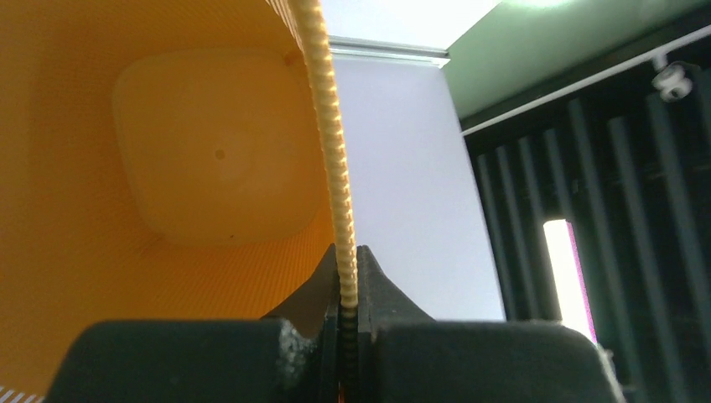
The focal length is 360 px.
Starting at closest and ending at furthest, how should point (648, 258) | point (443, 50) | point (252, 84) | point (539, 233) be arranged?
1. point (252, 84)
2. point (443, 50)
3. point (648, 258)
4. point (539, 233)

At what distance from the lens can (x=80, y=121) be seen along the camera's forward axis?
19.4cm

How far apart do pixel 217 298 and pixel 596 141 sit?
2.710m

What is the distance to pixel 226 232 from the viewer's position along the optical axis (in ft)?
0.786

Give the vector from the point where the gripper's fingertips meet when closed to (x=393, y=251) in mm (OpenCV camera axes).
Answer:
(79, 78, 614)

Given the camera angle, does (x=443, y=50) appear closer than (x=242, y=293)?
No

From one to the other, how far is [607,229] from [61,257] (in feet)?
9.017

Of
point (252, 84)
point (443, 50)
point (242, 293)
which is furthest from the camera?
point (443, 50)

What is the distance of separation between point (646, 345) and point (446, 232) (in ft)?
7.565

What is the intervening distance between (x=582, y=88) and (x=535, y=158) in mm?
648

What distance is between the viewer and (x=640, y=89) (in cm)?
201.7

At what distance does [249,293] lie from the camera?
20.8cm

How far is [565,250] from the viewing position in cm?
264.0

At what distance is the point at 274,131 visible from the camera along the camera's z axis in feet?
0.776

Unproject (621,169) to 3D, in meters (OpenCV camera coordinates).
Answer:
(1.640, -0.225, 2.212)

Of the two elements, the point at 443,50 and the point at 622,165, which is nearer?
the point at 443,50

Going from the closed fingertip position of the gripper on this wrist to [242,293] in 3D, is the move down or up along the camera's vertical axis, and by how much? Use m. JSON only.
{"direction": "down", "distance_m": 0.032}

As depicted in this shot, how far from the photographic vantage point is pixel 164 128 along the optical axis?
0.727 ft

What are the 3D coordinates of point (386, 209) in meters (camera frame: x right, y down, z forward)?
(0.063, 0.008, 0.772)

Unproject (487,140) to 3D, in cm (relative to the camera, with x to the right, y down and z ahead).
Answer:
(104.1, -51.9, 287.7)

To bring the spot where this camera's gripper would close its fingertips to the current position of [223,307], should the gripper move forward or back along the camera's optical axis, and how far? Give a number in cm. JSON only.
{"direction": "forward", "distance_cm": 5.0}

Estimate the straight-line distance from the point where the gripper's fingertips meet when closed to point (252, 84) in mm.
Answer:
140

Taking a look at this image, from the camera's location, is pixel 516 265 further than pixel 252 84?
Yes

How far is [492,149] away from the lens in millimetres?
3012

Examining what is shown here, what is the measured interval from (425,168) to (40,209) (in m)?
0.760

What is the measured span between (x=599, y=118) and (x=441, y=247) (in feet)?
6.988

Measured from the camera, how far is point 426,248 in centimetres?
81.9
